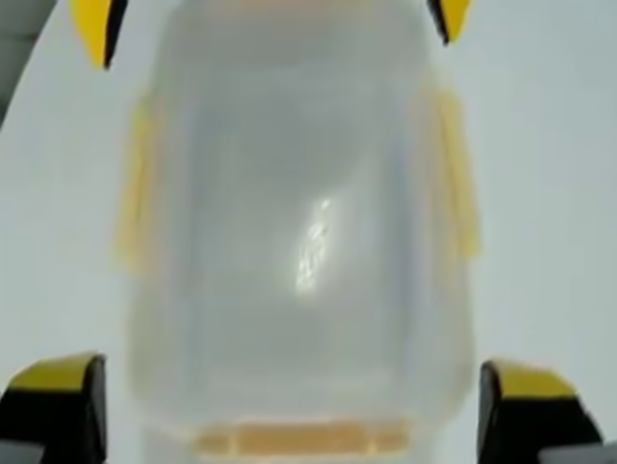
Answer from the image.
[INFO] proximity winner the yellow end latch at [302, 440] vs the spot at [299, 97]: The yellow end latch at [302, 440]
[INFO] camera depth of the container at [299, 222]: 194 millimetres
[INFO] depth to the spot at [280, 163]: 200 millimetres
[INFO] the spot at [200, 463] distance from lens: 165 millimetres
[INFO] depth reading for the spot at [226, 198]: 195 millimetres
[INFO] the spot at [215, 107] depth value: 207 millimetres
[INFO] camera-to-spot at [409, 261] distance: 191 millimetres
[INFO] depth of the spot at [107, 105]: 206 millimetres
